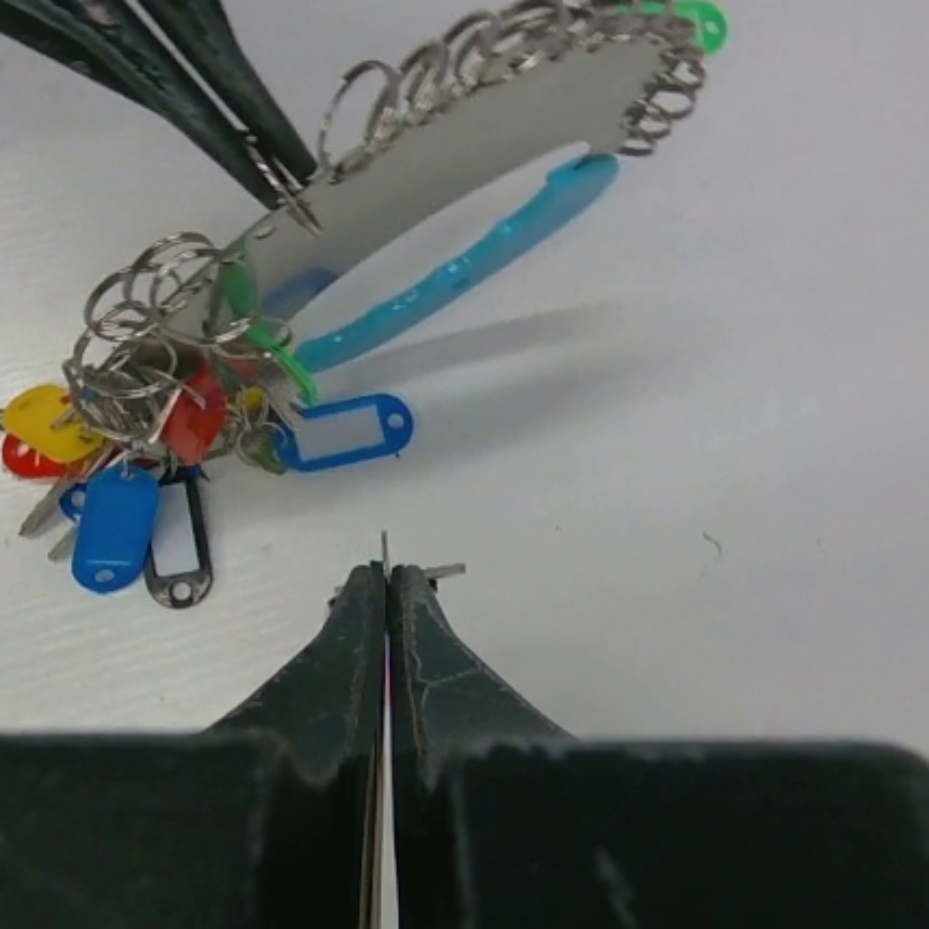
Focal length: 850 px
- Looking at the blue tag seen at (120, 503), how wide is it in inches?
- The true width of the blue tag seen at (120, 503) is 0.8 in.
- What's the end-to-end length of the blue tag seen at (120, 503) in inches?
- From one end to the other, the blue tag seen at (120, 503) is roughly 1.7 in.
